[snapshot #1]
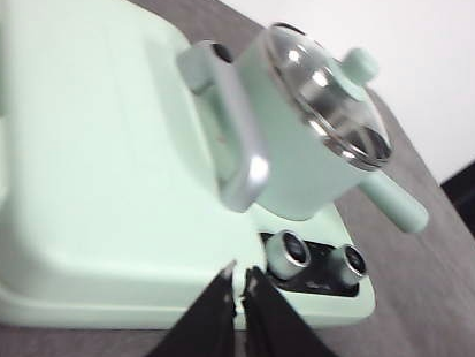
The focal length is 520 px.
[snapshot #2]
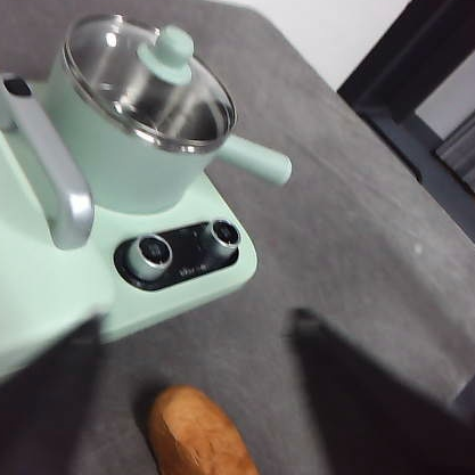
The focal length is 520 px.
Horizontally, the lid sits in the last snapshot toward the left.
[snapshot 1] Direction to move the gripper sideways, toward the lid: right.
